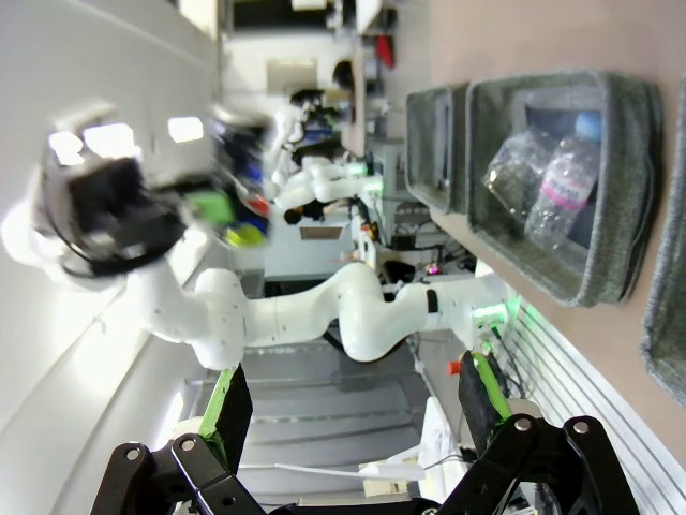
<question>the spot at (x=605, y=276) or the spot at (x=294, y=308) nearer to camera
[a] the spot at (x=605, y=276)
[b] the spot at (x=294, y=308)</question>
<answer>[a] the spot at (x=605, y=276)</answer>
<question>Tell me the distance between the camera and the spot at (x=267, y=374).
[a] 10046 mm
[b] 6579 mm
[c] 4309 mm</question>
<answer>[c] 4309 mm</answer>
<question>How far off is the spot at (x=486, y=436) from whoever took this picture?
[a] 21 mm
[b] 47 mm
[c] 103 mm
[d] 225 mm</question>
<answer>[c] 103 mm</answer>
<question>Relative to the spot at (x=68, y=204), how far back does the spot at (x=553, y=121) sit?
[a] 26 mm
[b] 98 mm
[c] 63 mm
[d] 41 mm</question>
<answer>[b] 98 mm</answer>
